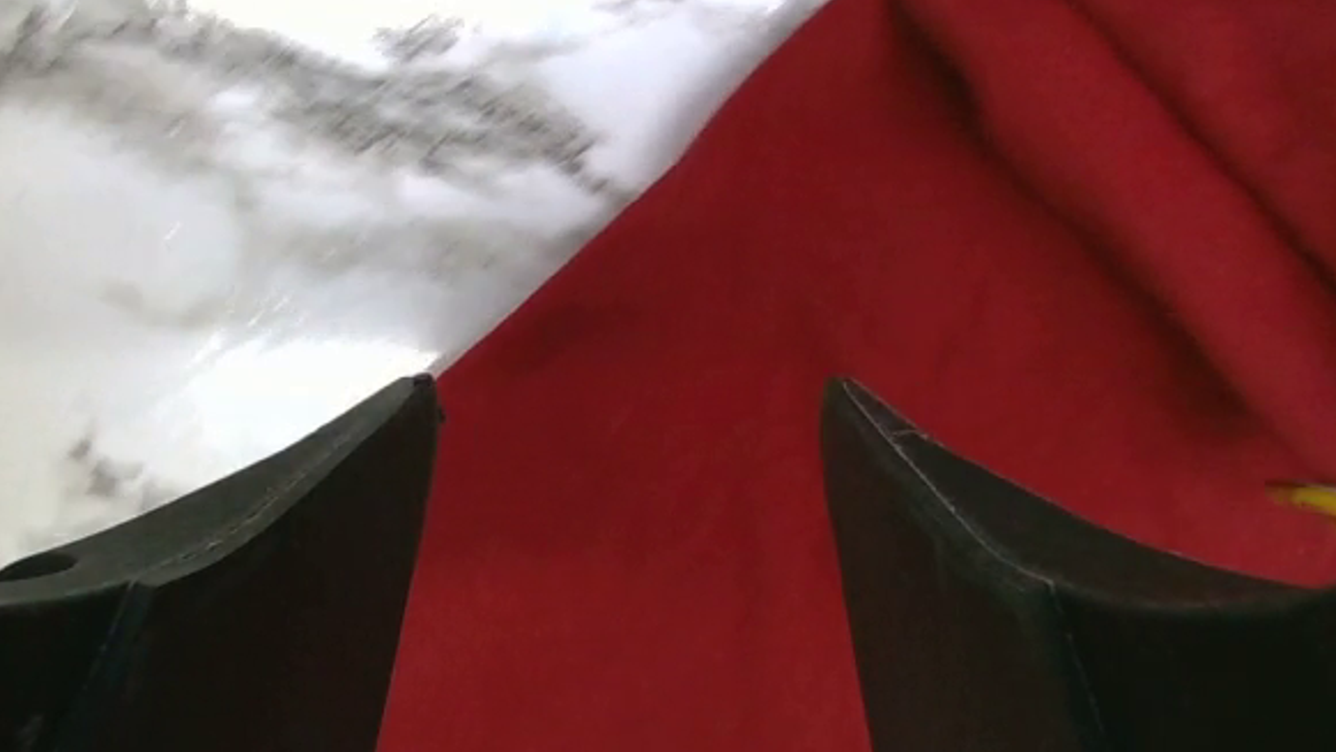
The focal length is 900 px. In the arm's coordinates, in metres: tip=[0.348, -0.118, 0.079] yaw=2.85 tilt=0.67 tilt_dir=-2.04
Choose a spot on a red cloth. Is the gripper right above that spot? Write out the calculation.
Red cloth: pixel (1079, 212)
Going straight down, the gripper lands at: (599, 312)
Gap right in the picture ≈ 0.112 m
Gap up in the picture ≈ 0.022 m
Picture right, in the arm's axes = (cos(yaw), sin(yaw)) = (cos(2.85), sin(2.85)) = (-0.958, 0.287)
Picture up, in the arm's axes = (-sin(yaw), cos(yaw)) = (-0.287, -0.958)
Move = gap right × picture right + gap up × picture up = 0.112 × (-0.958, 0.287) + 0.022 × (-0.287, -0.958) = (-0.114, 0.011) m
New position = tip + move = (0.348, -0.118) + (-0.114, 0.011) = (0.234, -0.107) m
Length of the move = √((-0.114)² + 0.011²) = 0.115 m
Lined up (within 0.02 m)? 0.115 ≥ 0.02, so no
